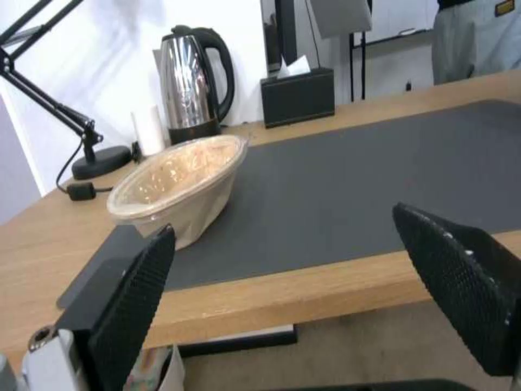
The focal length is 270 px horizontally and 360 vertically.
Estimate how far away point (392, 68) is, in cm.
276.9
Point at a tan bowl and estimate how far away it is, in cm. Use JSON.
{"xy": [174, 174], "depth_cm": 40.1}
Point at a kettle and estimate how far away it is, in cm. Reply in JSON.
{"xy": [194, 113], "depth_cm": 71.1}
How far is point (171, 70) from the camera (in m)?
0.68
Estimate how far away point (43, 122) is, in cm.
85.8
